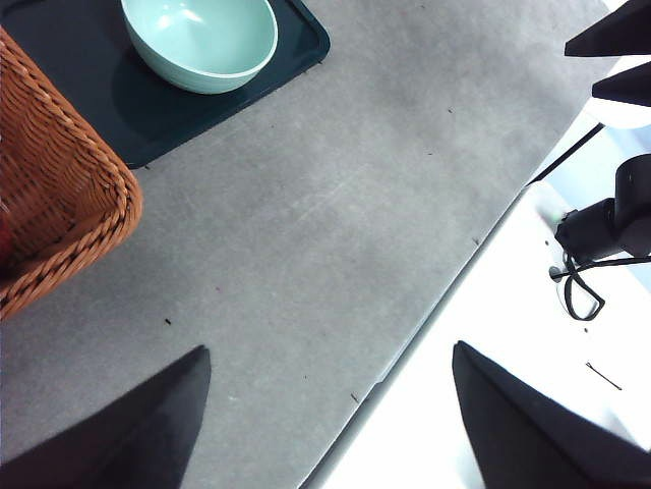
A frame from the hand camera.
- If I'm looking through this camera, how far away is the green bowl near [200, 42] (centimeters)?
= 42.1
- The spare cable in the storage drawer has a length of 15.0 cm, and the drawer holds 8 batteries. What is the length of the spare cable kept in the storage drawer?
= 15.0 cm
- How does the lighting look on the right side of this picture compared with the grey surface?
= The right side is very bright and washed out, while the grey surface is more evenly lit.
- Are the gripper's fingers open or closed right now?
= Open
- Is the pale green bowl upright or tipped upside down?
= Upright
